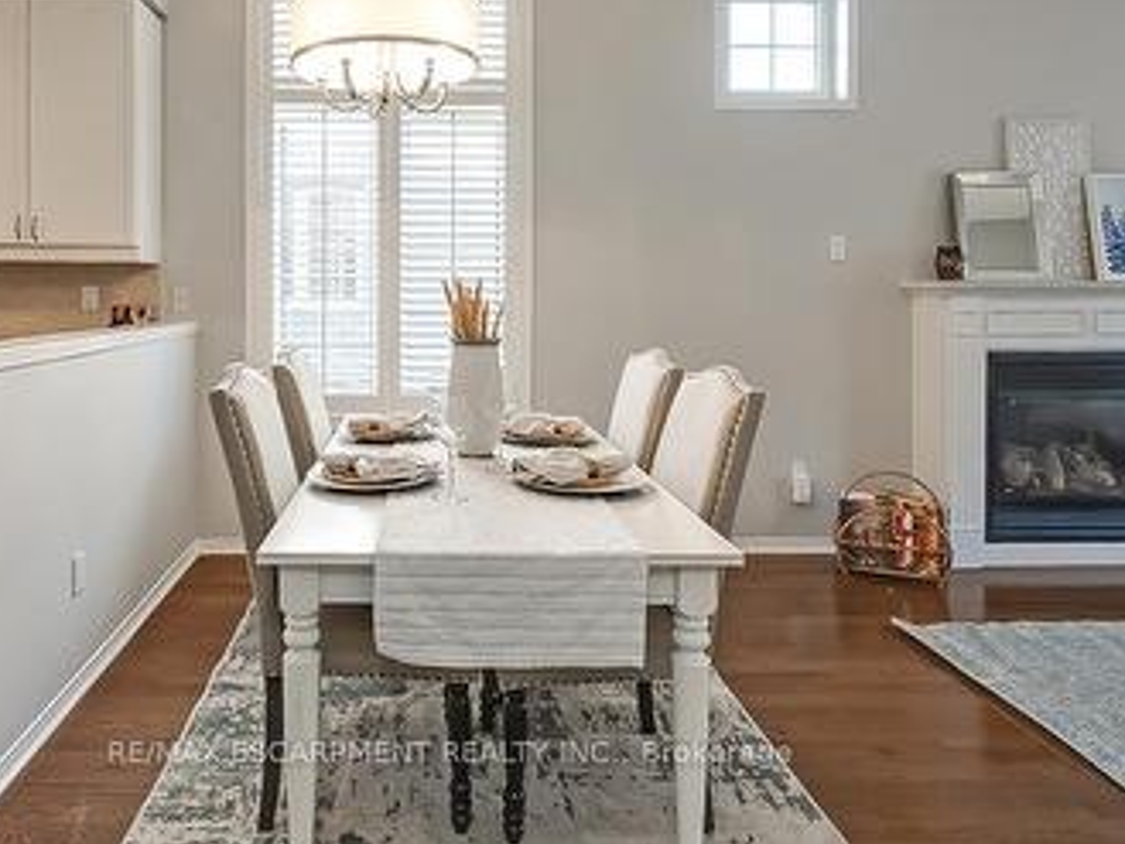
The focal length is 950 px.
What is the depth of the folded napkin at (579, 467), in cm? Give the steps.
Edges: (510, 470), (635, 466)
Real span: about 29.4 cm
Span in the image = sqrt((635 - 510)^2 + (470 - 466)^2) = 125 px
Depth = focal length * real span / span in the image = 950 * 29.4 / 125 = 223.4 cm
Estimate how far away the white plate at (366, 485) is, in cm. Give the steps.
Edges: (310, 485), (440, 480)
Real span: about 29.4 cm
Span in the image = sqrt((440 - 310)^2 + (485 - 480)^2) = 130 px
Depth = focal length * real span / span in the image = 950 * 29.4 / 130 = 214.8 cm
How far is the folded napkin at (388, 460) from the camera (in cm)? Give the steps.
Edges: (317, 463), (445, 461)
Real span: about 30.4 cm
Span in the image = sqrt((445 - 317)^2 + (463 - 461)^2) = 128 px
Depth = focal length * real span / span in the image = 950 * 30.4 / 128 = 225.6 cm
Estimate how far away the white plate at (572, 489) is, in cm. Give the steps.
Edges: (516, 484), (647, 479)
Real span: about 29.7 cm
Span in the image = sqrt((647 - 516)^2 + (484 - 479)^2) = 131 px
Depth = focal length * real span / span in the image = 950 * 29.7 / 131 = 215.4 cm
